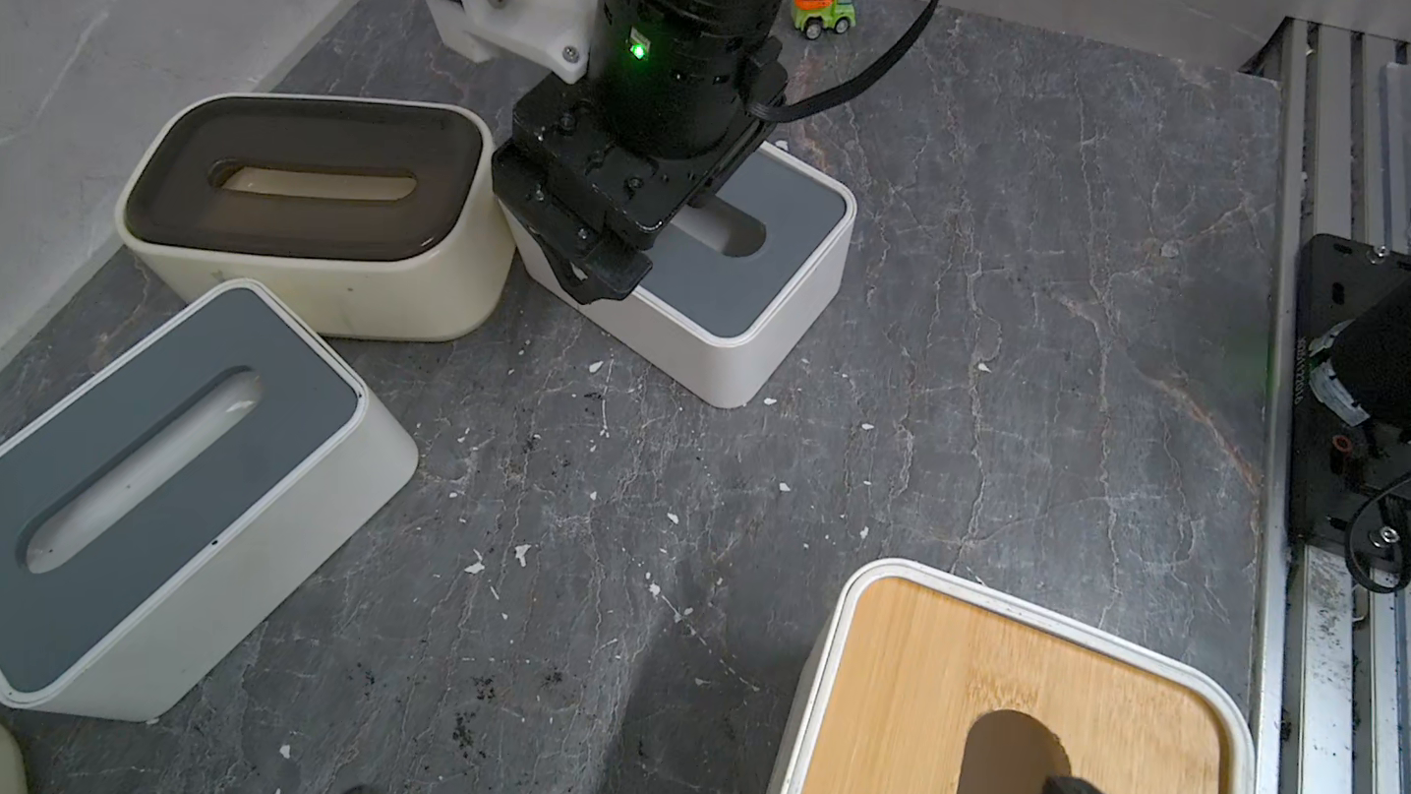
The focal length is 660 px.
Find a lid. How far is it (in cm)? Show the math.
Pixel: (273, 176)
Opposite edges: (141, 170), (471, 185)
Span in the image = sqrt((471 - 141)^2 + (185 - 170)^2) = 330 px
Actual span ≈ 18.5 cm
Distance = focal length * actual span / span in the image = 660 * 18.5 / 330 = 37.0 cm
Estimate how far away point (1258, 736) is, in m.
0.298
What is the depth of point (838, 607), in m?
0.209
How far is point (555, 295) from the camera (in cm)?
41.7
